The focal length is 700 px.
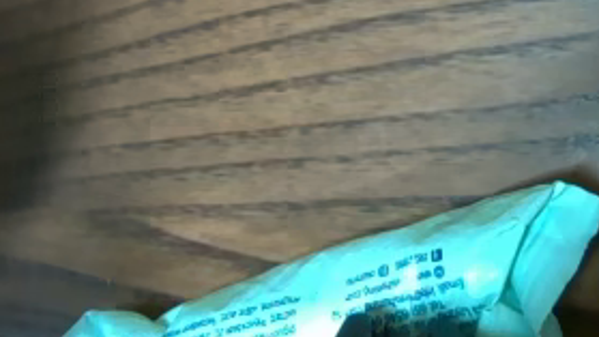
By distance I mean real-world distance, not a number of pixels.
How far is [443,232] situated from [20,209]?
114 mm

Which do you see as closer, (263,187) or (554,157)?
(554,157)

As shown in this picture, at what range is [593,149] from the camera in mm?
98

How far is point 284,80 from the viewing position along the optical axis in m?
0.129

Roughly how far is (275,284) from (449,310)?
38 mm

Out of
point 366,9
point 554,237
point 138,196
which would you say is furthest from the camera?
point 138,196

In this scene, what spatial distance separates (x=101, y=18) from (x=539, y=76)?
9.6 cm

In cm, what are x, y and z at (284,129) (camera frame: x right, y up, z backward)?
(-0.2, 0.7, -13.1)

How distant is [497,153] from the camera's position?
107 mm

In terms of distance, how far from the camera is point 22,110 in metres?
0.174

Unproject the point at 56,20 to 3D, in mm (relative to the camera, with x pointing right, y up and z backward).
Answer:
(-53, 33, -163)

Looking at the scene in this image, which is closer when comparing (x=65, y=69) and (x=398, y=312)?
(x=398, y=312)

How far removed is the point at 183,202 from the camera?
0.148m

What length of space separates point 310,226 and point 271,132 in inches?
0.74

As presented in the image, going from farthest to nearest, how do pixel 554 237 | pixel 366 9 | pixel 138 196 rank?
pixel 138 196 → pixel 366 9 → pixel 554 237

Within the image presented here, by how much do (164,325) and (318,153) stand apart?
0.159 feet

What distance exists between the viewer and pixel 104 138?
159 millimetres

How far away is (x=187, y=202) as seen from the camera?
0.483 ft

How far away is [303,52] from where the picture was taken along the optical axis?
0.414ft

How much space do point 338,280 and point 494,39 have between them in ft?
0.149

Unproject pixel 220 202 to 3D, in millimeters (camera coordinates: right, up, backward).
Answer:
(-15, -6, -142)

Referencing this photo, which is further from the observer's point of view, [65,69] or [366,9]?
[65,69]

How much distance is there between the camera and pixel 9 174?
0.587 feet
